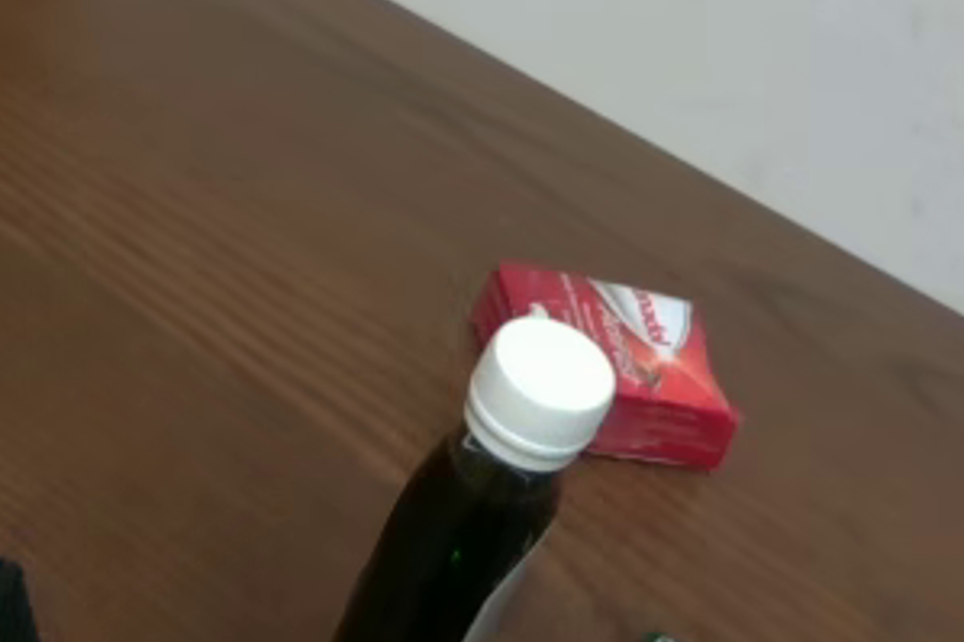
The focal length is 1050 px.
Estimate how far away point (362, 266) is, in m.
0.43
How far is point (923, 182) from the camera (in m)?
0.59
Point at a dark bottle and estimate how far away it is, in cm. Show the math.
Pixel: (475, 508)
Opposite edges: (405, 487), (526, 555)
Apparent size = √((526 − 405)² + (555 − 487)²) = 139 px
Actual size ≈ 3.1 cm
Distance from the camera = focal length × actual size ÷ apparent size = 1050 × 3.1 ÷ 139 = 23.4 cm
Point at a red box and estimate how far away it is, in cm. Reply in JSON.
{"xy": [675, 421], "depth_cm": 37.6}
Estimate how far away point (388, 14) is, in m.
0.66
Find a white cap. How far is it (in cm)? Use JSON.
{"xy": [540, 398], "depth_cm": 21.7}
